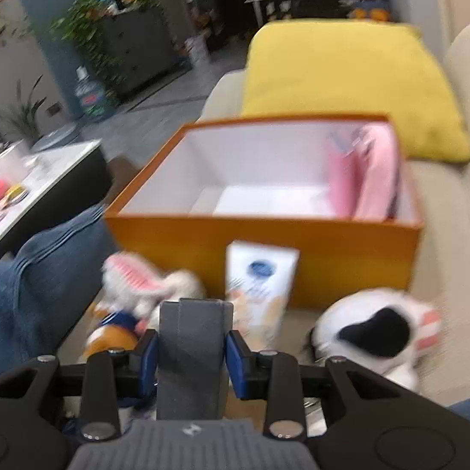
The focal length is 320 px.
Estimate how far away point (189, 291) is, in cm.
28.9
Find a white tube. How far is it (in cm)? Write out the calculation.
Pixel: (261, 271)
Endpoints: (226, 293), (287, 301)
Apparent size = √((287 − 226)² + (301 − 293)²) = 62 px
Actual size ≈ 5.3 cm
Distance = focal length × actual size / apparent size = 320 × 5.3 / 62 = 27.4 cm
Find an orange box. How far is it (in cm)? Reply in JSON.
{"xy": [221, 183], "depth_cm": 48.7}
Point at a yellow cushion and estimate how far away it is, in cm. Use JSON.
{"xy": [363, 67], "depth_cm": 42.8}
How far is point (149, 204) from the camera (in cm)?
38.4
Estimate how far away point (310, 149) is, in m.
0.39
